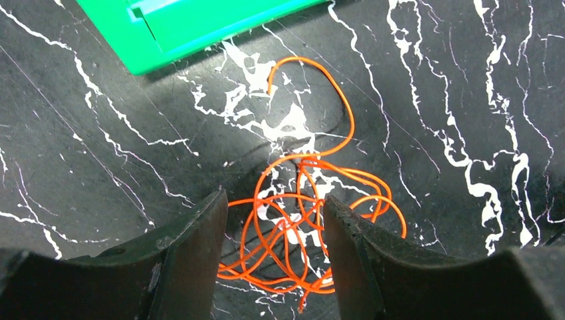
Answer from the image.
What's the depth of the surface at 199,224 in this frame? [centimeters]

10 centimeters

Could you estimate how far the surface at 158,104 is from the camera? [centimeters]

15 centimeters

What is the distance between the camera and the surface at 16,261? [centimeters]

3 centimeters

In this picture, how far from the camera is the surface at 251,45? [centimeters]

16 centimeters

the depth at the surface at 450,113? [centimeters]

21 centimeters

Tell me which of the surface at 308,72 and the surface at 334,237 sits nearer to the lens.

the surface at 334,237

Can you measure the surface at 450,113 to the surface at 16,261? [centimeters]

24 centimeters

